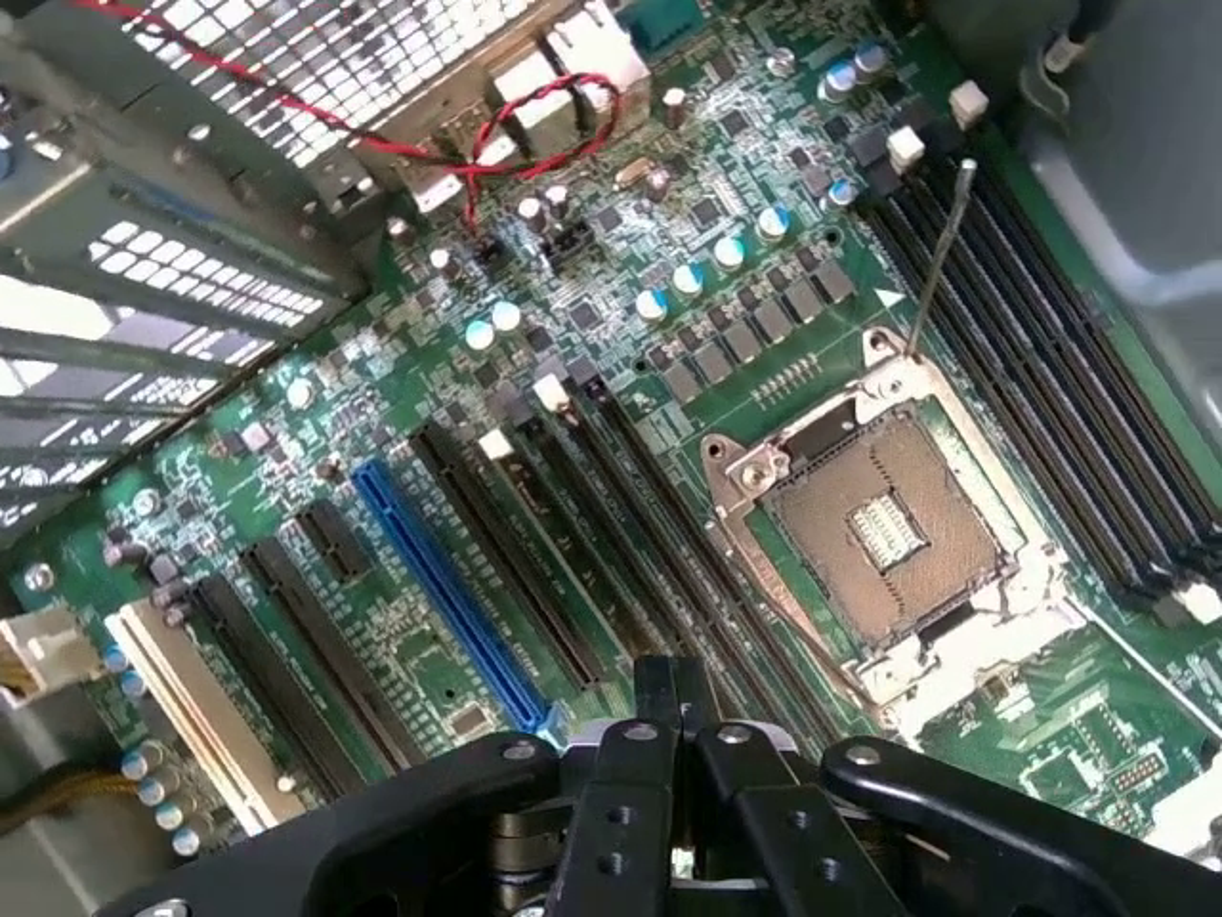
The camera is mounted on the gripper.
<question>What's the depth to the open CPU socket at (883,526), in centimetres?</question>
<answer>Maybe 21.8 centimetres.</answer>
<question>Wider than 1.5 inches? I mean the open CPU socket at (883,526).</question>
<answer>Yes</answer>
